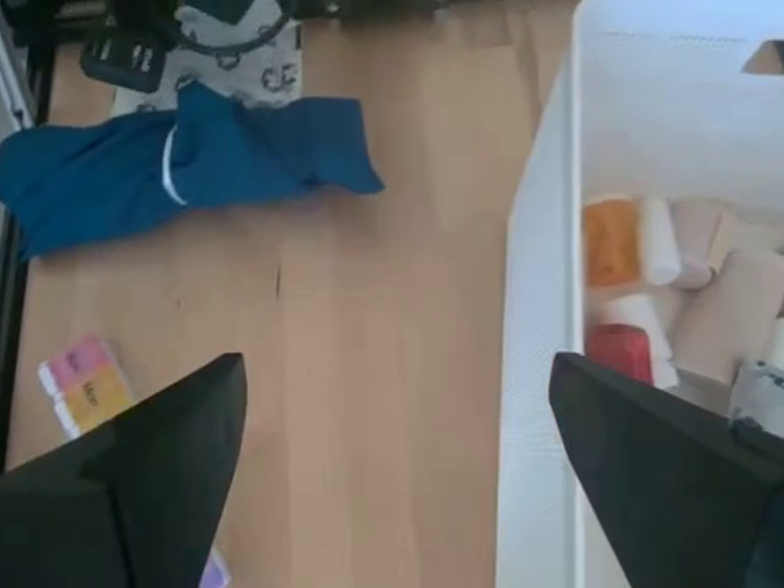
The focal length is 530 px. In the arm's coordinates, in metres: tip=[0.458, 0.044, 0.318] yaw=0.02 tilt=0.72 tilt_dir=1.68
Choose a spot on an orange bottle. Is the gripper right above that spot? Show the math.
Orange bottle: at (610, 245)
Where the gripper would land: (384, 462)
Error right in the picture ≈ 0.177 m
Error up in the picture ≈ 0.155 m
Picture right, in the arm's axes = (cos(yaw), sin(yaw)) = (cos(0.02), sin(0.02)) = (1.000, 0.020)
Picture up, in the arm's axes = (-sin(yaw), cos(yaw)) = (-0.020, 1.000)
Move = error right * picture right + error up * picture up = 0.177 * (1.000, 0.020) + 0.155 * (-0.020, 1.000) = (0.174, 0.159) m
Target = tip + move = (0.458, 0.044) + (0.174, 0.159) = (0.632, 0.203) m
Length of the move = sqrt(0.174^2 + 0.159^2) = 0.236 m
Lined up (within 0.02 m)? 0.236 >= 0.02, so no
